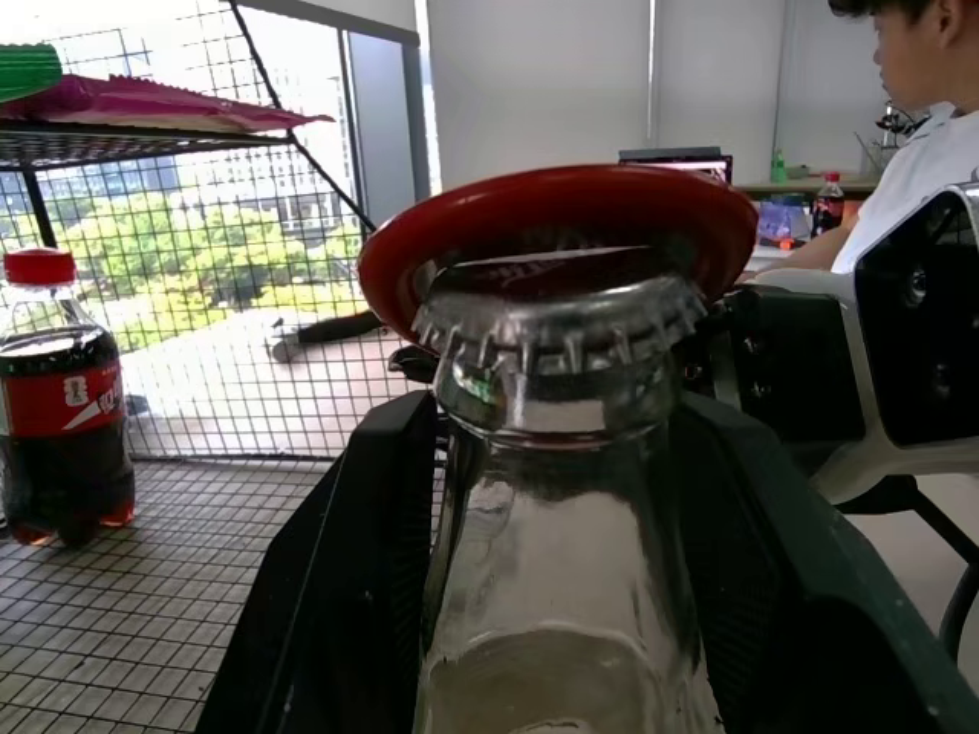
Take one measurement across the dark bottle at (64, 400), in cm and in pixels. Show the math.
Physical span ~ 15.6 cm
Opposite edges: (59, 251), (70, 543)
Span in pixels = sqrt((70 - 59)**2 + (543 - 251)**2) = 292 px
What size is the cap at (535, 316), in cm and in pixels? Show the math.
Physical span ~ 3.8 cm
Opposite edges: (413, 328), (701, 302)
Span in pixels = sqrt((701 - 413)**2 + (328 - 302)**2) = 289 px
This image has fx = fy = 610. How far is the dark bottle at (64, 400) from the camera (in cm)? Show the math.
Depth = focal length * physical span / span in pixels = 610 * 15.6 / 292 = 32.6 cm
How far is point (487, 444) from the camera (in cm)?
8.1
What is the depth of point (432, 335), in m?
0.081
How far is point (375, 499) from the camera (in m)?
0.072
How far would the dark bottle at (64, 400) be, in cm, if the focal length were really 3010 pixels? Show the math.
Depth = focal length * physical span / span in pixels = 3010 * 15.6 / 292 = 160.8 cm
